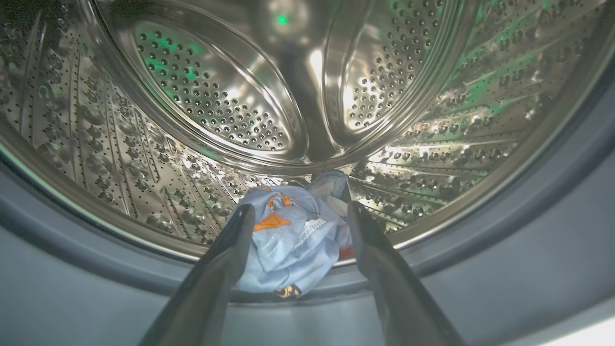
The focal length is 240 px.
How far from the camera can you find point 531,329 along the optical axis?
94 millimetres

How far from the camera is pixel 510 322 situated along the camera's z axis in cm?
10.0

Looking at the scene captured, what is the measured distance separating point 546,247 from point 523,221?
0.01m

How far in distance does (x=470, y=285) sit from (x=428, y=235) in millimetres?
35

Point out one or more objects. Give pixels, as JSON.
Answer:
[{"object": "light blue garment", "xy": [288, 245]}]

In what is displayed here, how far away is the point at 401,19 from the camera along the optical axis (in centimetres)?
29.8

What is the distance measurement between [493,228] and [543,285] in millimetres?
32

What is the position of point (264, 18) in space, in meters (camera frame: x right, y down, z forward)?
(-0.053, -0.194, 0.303)

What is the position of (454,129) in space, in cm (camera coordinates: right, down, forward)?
(18.2, -4.8, 28.7)

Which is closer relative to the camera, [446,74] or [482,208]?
[482,208]

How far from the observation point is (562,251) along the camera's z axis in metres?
0.10

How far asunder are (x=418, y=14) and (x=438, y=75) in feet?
0.26

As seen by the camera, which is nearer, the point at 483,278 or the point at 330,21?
the point at 483,278

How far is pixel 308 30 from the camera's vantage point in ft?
1.02

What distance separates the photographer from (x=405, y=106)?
34.1 cm

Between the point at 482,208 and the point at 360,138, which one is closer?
the point at 482,208

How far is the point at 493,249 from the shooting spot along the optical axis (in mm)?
119

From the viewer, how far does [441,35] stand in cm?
29.2
